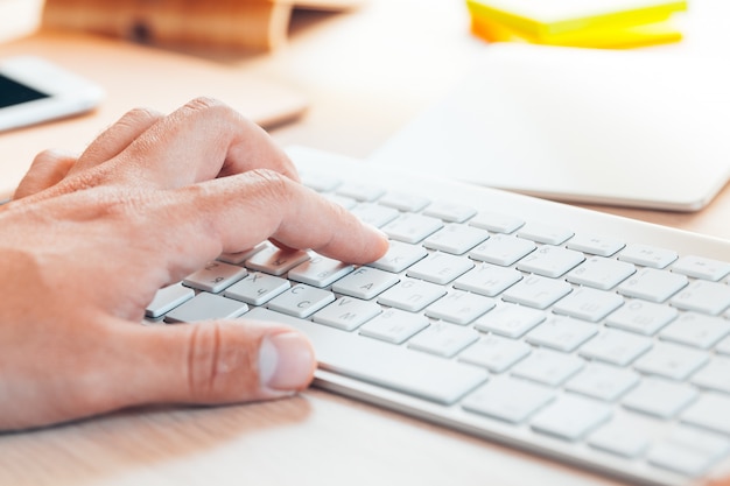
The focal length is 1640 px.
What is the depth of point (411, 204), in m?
0.670
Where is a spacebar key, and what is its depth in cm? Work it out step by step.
Pixel: (384, 361)
Edges: (244, 317), (475, 387)
Span in the image = √((475 - 244)² + (387 - 317)²) = 241 px
Physical span ≈ 8.1 cm
Depth = focal length · physical span / span in the image = 1640 · 8.1 / 241 = 55.1 cm
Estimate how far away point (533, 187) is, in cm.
69.9
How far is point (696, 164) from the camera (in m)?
0.696
